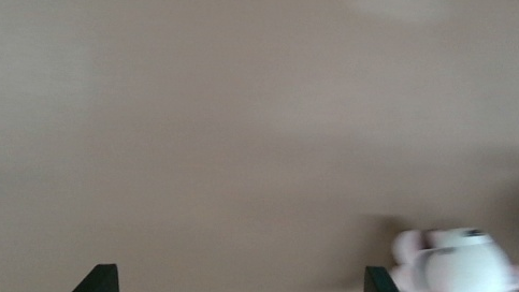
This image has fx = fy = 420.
The arm's lateral step to align the jaws with the small pale-pink-and-white plush animal at 453,273 is 0.24 meters to the right.
The gripper's remaining advance to be level with the small pale-pink-and-white plush animal at 453,273 is 0.33 meters.
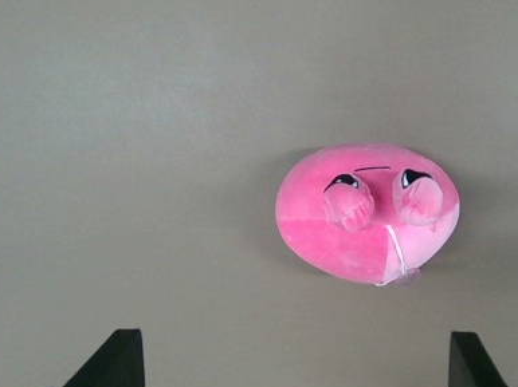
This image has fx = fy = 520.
The arm's lateral step to align the jaws with the small pale-pink-and-white plush at 368,210 is 0.04 meters to the right.
The gripper's remaining advance to be level with the small pale-pink-and-white plush at 368,210 is 0.28 meters.
